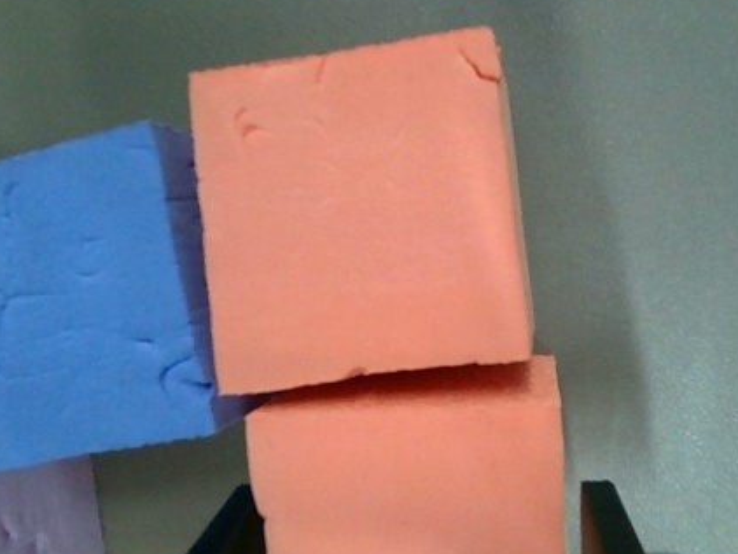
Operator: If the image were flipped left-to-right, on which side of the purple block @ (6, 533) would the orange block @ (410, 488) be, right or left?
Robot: Left
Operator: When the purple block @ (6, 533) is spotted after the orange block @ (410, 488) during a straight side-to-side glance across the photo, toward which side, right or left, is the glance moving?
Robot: Left
